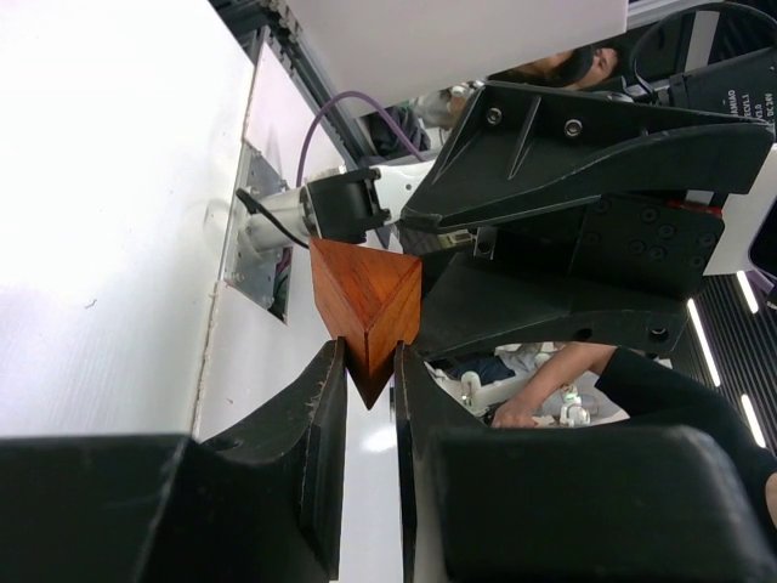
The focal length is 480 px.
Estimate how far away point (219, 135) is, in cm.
56.6
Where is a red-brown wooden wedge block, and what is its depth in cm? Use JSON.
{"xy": [364, 292], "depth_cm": 13.6}
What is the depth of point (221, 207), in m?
0.546
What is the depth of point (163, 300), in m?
0.434
